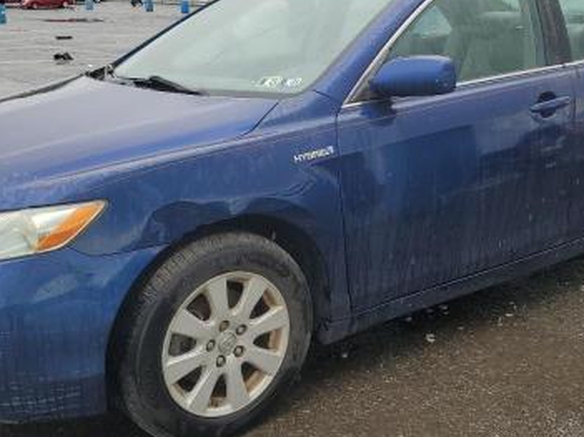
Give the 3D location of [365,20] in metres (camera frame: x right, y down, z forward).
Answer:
(0.29, -0.79, 3.45)

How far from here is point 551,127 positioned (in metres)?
3.77

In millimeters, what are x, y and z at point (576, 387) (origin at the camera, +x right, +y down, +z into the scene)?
(1122, 668, 3454)

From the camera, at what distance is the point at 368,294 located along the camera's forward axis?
333 cm

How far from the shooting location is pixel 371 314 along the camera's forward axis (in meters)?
3.38

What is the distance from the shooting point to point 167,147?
2.84 metres

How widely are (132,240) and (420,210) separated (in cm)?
120

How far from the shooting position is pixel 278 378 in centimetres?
314

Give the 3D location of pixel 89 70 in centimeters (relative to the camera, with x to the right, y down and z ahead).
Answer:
(-98, -71, 417)

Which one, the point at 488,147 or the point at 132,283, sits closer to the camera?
the point at 132,283

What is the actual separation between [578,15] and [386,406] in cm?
206

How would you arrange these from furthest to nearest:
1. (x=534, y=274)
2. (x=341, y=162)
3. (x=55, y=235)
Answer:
(x=534, y=274) → (x=341, y=162) → (x=55, y=235)

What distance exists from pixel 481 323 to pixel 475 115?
109 cm

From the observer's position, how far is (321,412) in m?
3.27

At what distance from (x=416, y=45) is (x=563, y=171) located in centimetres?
95

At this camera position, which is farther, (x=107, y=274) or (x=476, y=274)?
(x=476, y=274)

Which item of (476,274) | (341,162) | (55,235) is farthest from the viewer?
(476,274)

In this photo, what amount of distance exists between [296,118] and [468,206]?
34.3 inches

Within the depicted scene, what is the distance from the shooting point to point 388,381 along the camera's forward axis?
11.5 ft

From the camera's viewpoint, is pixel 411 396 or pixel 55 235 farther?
pixel 411 396

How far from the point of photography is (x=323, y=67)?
330 cm

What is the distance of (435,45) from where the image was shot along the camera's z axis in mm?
3525

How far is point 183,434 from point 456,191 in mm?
1411
